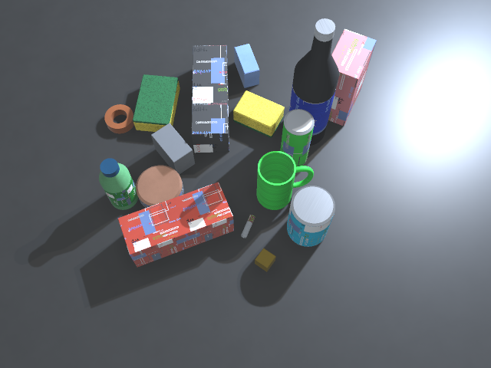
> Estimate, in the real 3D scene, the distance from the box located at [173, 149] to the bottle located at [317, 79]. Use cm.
29.5 centimetres.
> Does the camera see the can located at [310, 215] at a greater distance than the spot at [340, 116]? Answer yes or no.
No.
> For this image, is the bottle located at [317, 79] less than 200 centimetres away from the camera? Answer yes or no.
Yes.
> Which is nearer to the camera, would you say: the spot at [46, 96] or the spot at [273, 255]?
The spot at [273, 255].
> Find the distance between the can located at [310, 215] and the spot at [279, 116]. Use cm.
25.2 centimetres.
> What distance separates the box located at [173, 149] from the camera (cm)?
102.1 centimetres.
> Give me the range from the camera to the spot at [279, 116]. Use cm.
107.5 centimetres.
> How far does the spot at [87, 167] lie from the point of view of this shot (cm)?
106.9 centimetres.
